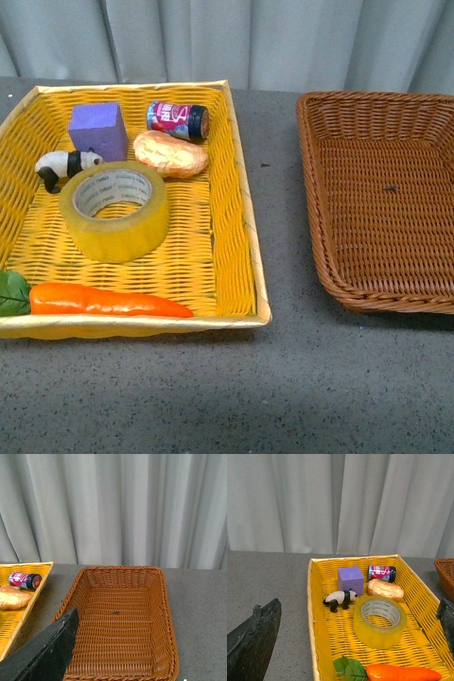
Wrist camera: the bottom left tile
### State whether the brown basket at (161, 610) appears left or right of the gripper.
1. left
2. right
2

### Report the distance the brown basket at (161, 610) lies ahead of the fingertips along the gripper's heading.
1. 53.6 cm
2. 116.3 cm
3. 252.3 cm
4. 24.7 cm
4

